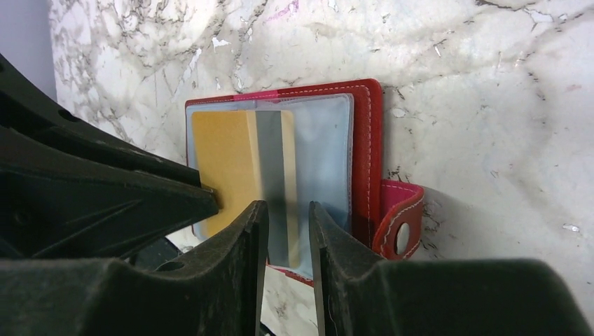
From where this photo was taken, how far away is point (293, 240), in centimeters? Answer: 15.7 cm
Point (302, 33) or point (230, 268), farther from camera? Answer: Point (302, 33)
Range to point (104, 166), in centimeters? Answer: 13.4 cm
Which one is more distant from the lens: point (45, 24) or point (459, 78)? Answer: Point (45, 24)
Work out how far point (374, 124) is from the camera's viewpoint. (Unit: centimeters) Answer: 12.4 cm
